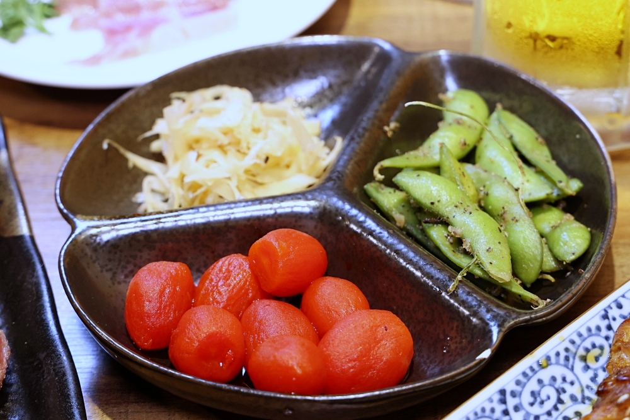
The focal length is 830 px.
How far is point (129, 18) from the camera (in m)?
0.439
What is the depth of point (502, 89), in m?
0.347
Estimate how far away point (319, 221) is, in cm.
29.2
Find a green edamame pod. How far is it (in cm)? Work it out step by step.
Position in the image: (475, 269)
Edge pixels: (420, 217), (542, 306)
Size in pixels = √((542 − 420)² + (306 − 217)²) = 151 px
Physical size ≈ 5.0 cm
Distance from the camera = focal length × physical size ÷ size in pixels = 830 × 5.0 ÷ 151 = 27.5 cm
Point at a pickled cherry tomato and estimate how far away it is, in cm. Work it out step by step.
Position in the image: (366, 352)
Edge pixels: (326, 374), (408, 330)
Size in pixels = √((408 − 326)² + (374 − 330)²) = 93 px
Physical size ≈ 2.7 cm
Distance from the camera = focal length × physical size ÷ size in pixels = 830 × 2.7 ÷ 93 = 24.1 cm
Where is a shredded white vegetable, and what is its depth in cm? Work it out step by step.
Position in the image: (227, 149)
Edge pixels: (104, 147), (341, 138)
Size in pixels = √((341 − 104)² + (147 − 138)²) = 237 px
Physical size ≈ 9.5 cm
Distance from the camera = focal length × physical size ÷ size in pixels = 830 × 9.5 ÷ 237 = 33.3 cm
